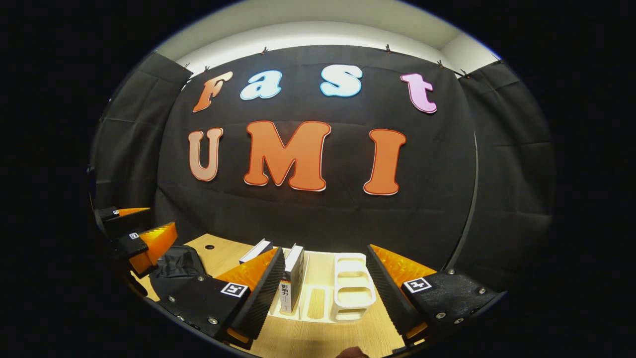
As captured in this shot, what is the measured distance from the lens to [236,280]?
79 mm

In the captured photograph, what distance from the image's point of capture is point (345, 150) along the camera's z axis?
60.4 cm

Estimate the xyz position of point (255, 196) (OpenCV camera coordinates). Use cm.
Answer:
(-29.1, 6.8, 67.8)

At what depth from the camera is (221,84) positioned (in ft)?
1.97

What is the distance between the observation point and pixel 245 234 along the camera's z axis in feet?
2.41

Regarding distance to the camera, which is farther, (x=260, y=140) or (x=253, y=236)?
(x=253, y=236)

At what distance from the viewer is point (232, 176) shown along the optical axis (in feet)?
2.19

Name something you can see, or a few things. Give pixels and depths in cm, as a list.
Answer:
- book [286,291]: 28.1 cm

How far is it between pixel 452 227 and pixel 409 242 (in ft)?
0.97

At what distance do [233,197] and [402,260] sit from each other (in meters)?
0.76

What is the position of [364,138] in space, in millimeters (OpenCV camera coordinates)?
(179, -199, 589)

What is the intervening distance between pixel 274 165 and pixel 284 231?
1.141ft

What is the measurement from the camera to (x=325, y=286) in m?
0.46

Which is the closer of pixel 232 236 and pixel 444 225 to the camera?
pixel 444 225

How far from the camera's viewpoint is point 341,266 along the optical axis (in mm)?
394

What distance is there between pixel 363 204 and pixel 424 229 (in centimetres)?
38.0

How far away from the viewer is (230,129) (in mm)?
628
